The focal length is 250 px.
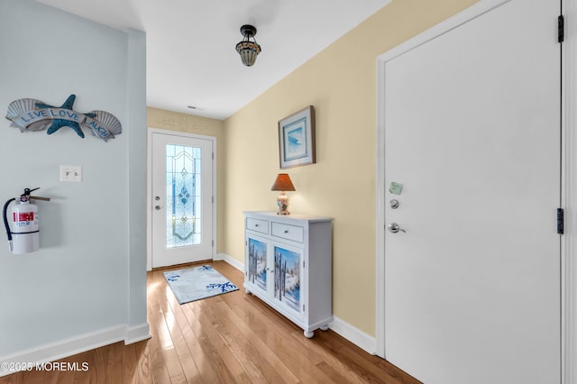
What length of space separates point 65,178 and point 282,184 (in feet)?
5.50

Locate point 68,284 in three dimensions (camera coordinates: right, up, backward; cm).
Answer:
(-157, -66, -181)

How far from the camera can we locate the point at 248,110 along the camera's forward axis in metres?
3.53

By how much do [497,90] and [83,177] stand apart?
2620 millimetres

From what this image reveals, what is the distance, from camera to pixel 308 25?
1.92 metres

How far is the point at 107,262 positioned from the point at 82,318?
0.41 meters

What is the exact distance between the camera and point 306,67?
242 cm

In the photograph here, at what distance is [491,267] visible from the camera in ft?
4.03

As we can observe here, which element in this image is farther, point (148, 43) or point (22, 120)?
point (148, 43)

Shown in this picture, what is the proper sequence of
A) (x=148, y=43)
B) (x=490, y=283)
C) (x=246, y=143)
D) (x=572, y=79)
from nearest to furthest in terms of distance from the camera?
(x=572, y=79)
(x=490, y=283)
(x=148, y=43)
(x=246, y=143)

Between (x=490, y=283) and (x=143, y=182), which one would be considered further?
(x=143, y=182)

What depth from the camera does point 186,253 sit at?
394 cm

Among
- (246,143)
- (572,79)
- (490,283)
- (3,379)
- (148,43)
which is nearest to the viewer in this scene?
(572,79)

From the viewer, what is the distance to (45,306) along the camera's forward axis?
1732 mm

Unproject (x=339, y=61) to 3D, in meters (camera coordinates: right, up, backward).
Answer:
(0.42, 1.06, -2.06)

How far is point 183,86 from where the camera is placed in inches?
117

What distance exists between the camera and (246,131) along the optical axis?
11.8 ft

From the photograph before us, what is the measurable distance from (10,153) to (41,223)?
1.58 feet

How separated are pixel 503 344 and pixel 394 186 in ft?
3.08

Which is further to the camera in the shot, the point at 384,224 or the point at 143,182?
the point at 143,182

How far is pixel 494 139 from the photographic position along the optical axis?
1.22 metres

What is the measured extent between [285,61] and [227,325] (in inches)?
96.7

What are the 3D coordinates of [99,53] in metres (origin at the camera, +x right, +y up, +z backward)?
(-1.43, 1.05, -1.91)
